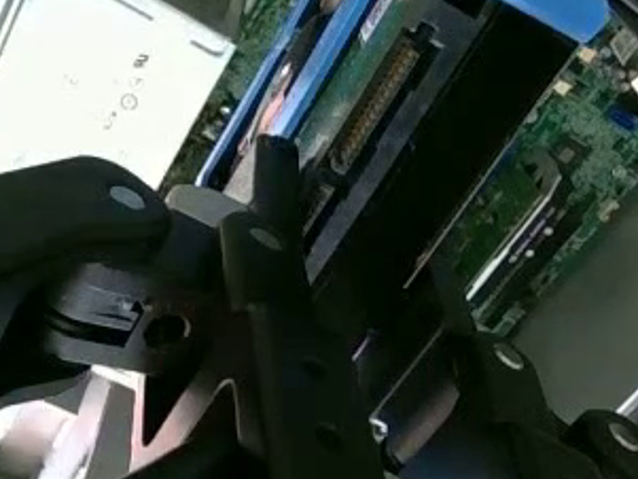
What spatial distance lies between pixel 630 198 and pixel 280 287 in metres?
0.44

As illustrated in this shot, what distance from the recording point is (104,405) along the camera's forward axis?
0.55 metres

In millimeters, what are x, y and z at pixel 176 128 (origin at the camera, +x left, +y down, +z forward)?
(56, -44, 331)

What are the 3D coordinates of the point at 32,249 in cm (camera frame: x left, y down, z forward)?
(3.2, 0.1, 9.2)

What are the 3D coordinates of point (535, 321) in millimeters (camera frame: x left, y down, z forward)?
(-136, 52, 533)

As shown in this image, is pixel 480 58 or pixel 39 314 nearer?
pixel 39 314

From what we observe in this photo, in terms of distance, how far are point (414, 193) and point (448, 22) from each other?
0.087 ft

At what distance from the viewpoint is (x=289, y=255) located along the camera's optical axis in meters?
0.12

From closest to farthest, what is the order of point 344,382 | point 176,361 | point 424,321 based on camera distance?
point 344,382, point 176,361, point 424,321

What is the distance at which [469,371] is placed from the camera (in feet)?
0.40

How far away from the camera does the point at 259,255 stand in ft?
0.36

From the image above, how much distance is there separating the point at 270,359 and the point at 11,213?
3.4 centimetres

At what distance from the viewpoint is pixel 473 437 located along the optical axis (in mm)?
111

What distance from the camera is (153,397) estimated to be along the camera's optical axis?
11.1 centimetres

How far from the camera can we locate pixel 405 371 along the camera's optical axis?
133 mm

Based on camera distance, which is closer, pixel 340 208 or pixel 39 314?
pixel 39 314

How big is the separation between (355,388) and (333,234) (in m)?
0.05

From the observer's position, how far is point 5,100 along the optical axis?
32.3 cm

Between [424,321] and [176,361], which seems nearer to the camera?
[176,361]

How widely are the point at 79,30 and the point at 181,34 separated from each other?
1.49 inches

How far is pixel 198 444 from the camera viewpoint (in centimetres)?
8.4

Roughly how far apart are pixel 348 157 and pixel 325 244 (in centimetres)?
1.5

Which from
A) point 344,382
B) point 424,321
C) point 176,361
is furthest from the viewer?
point 424,321
